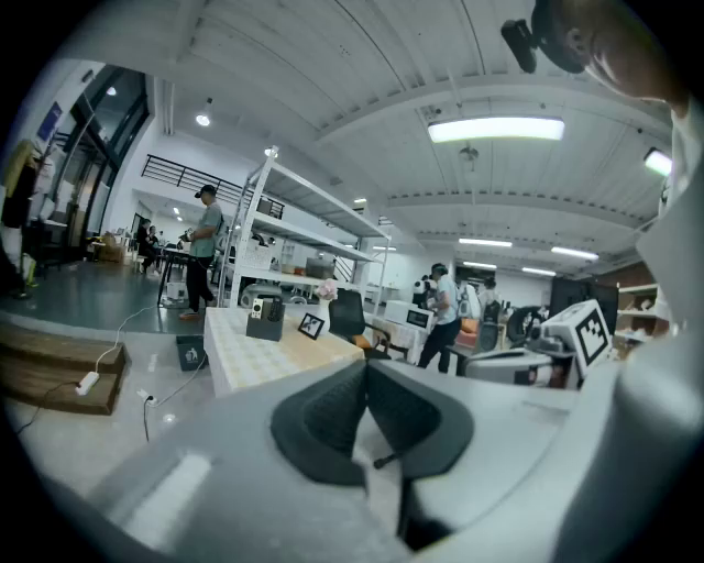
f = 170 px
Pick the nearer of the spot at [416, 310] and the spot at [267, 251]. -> It looks like the spot at [267, 251] is nearer.
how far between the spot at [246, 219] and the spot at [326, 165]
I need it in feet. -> About 5.9 feet apart.
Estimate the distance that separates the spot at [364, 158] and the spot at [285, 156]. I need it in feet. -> Best guess: 12.6 feet.
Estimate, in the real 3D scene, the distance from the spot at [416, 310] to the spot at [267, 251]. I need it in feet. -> approx 5.7 feet
